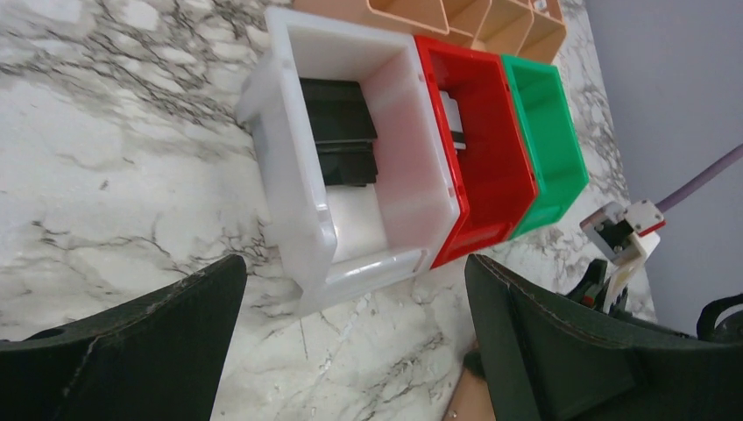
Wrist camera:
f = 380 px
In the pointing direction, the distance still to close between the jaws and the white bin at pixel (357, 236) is 0.107 m.
